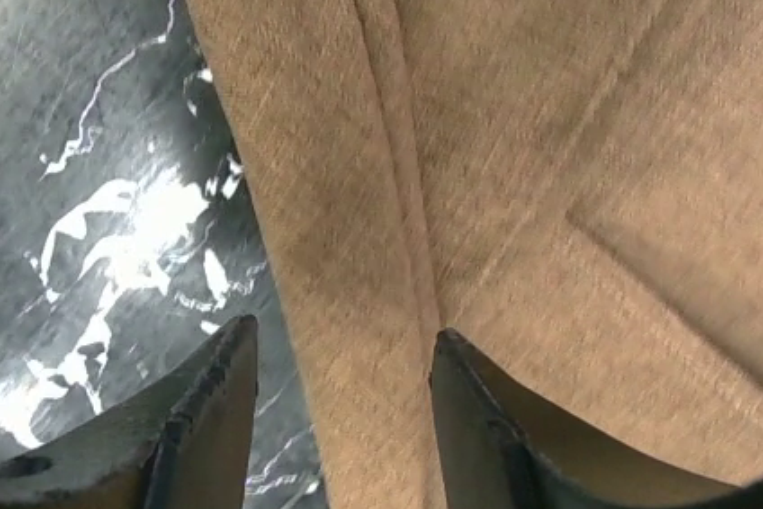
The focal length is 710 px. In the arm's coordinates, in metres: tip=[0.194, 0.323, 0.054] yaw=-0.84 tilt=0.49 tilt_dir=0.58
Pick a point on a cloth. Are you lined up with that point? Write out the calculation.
Cloth: at (573, 101)
Spot straight below the gripper: (332, 309)
Error right in the image ≈ 0.058 m
Error up in the image ≈ 0.044 m
Image right, in the arm's axes = (cos(yaw), sin(yaw)) = (cos(-0.84), sin(-0.84)) = (0.667, -0.745)
Image up, in the arm's axes = (-sin(yaw), cos(yaw)) = (0.745, 0.667)
Move = error right × image right + error up × image up = 0.058 × (0.667, -0.745) + 0.044 × (0.745, 0.667) = (0.071, -0.014) m
Goal = tip + move = (0.194, 0.323) + (0.071, -0.014) = (0.265, 0.309) m
Length of the move = √(0.071² + (-0.014)²) = 0.072 m
Lined up (within 0.02 m)? 0.072 ≥ 0.02, so no
